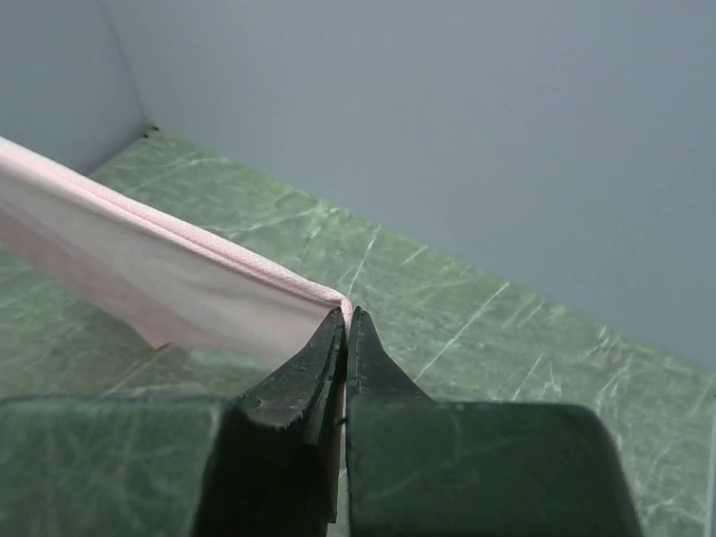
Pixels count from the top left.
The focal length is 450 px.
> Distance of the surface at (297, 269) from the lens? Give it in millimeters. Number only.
747
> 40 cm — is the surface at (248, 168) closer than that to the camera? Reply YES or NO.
NO
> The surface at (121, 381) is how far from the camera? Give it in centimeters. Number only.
62.5
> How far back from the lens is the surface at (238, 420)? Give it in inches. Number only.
1.4
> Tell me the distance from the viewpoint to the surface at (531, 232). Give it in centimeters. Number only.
64.6
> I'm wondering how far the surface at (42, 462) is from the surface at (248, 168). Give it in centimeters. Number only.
90.2
